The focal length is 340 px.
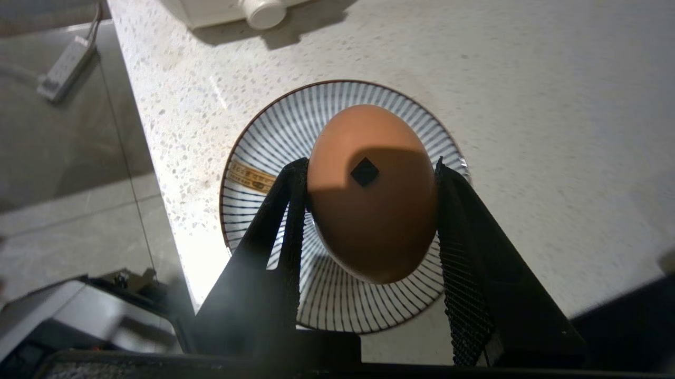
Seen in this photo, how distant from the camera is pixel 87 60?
3.514ft

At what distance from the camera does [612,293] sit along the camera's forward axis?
29.3 centimetres

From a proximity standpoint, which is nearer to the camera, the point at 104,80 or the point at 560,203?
the point at 560,203

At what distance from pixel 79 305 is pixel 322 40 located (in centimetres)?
82.3

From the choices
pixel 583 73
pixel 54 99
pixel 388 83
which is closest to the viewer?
pixel 388 83

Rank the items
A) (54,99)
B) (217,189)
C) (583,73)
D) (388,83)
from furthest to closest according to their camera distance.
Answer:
(54,99), (583,73), (388,83), (217,189)

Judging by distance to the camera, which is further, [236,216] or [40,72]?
[40,72]

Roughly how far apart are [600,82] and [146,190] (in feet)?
3.680

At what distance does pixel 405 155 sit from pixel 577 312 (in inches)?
11.12

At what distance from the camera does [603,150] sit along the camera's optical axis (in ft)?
1.035

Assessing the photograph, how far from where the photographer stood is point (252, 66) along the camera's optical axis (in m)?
0.272

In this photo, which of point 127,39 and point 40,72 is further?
point 40,72

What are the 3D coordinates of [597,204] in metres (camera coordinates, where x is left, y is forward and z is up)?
(-0.235, 0.306, -0.014)

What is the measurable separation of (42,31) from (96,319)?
0.947 meters

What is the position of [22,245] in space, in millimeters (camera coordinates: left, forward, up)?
(916, 967, -161)

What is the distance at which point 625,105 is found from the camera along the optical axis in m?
0.327

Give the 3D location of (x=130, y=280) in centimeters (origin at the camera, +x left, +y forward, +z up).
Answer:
(56.5, 90.6, -24.5)

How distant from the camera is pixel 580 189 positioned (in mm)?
305

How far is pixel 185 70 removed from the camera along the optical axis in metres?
0.263

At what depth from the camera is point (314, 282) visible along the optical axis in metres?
0.245

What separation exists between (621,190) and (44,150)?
1361 millimetres

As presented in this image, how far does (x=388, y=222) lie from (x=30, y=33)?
1468mm

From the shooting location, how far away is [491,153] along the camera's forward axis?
295 mm
